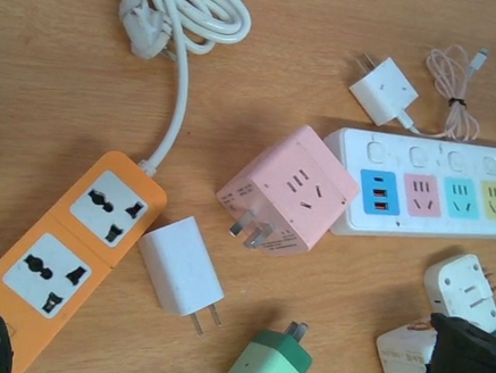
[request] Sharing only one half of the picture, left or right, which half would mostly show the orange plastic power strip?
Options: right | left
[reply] left
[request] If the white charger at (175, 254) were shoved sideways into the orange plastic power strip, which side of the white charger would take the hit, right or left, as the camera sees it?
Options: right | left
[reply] left
